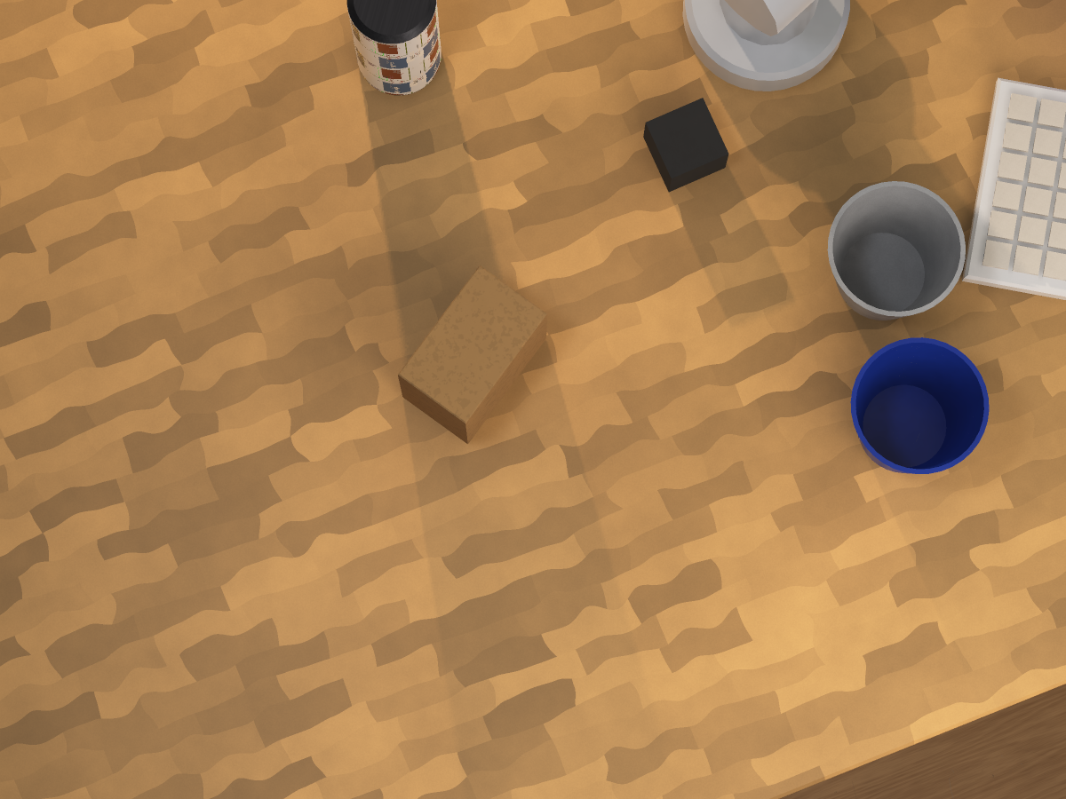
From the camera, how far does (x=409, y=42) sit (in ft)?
6.614

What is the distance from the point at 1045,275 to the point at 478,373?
0.364m

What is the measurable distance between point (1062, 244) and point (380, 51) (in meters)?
0.440

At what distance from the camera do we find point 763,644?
6.847 ft

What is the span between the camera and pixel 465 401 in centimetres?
202.1

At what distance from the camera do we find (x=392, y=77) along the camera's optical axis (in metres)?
2.091

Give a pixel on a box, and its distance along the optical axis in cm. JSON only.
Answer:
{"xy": [473, 354], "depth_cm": 202.6}

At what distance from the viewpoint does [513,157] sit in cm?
213.4

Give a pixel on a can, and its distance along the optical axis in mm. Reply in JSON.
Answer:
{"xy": [396, 43], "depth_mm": 2011}

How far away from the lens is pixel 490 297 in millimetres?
2031

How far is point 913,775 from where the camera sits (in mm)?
2960

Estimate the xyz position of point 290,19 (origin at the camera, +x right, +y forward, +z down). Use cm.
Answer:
(-15.3, 214.7, -24.0)

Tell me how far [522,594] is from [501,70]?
331 millimetres

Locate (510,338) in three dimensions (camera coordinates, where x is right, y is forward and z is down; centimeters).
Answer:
(-1.4, 202.7, -3.6)

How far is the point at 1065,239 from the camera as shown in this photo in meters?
2.110

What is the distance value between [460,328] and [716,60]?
24.5 centimetres
